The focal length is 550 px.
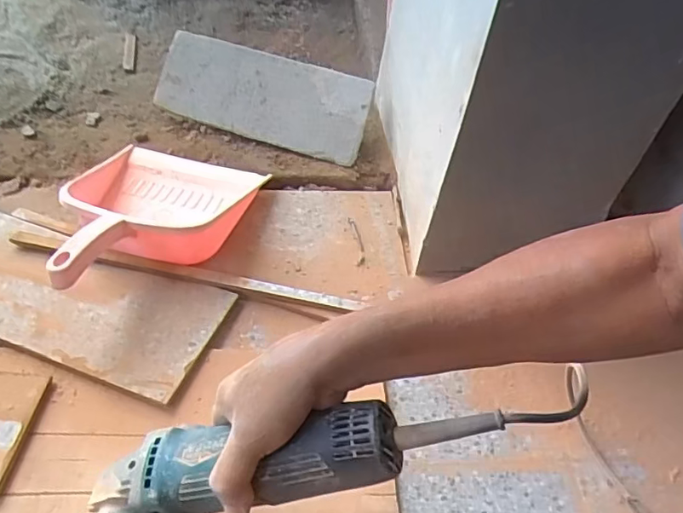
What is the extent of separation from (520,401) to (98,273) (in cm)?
52.3

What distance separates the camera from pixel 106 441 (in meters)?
0.543

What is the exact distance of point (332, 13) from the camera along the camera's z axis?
125.3 cm

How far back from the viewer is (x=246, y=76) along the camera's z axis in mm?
852

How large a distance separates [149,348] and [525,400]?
1.382ft

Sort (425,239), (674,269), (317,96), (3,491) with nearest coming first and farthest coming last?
(674,269) < (3,491) < (425,239) < (317,96)

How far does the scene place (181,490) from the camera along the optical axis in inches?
15.59

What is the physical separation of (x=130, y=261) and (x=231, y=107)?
31.0 cm

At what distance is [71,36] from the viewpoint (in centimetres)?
100.6

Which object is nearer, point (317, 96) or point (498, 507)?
point (498, 507)

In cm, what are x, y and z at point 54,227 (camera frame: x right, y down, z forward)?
(-37.8, -3.8, 71.8)

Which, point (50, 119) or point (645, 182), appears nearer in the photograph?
point (645, 182)

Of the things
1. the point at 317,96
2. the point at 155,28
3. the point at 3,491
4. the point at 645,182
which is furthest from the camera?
the point at 155,28

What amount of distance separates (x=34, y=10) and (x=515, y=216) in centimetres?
96.3

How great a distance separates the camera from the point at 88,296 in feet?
2.147

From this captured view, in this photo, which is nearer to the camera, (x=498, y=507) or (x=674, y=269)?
(x=674, y=269)

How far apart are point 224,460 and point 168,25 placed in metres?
0.977

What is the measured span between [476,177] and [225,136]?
0.425 m

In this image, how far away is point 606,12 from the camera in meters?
0.498

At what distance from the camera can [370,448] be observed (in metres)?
0.357

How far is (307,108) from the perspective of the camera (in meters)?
0.859

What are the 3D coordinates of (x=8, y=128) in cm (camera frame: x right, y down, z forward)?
(-51.3, -19.7, 83.8)

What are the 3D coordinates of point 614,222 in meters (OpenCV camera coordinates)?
(0.188, -0.023, 0.375)
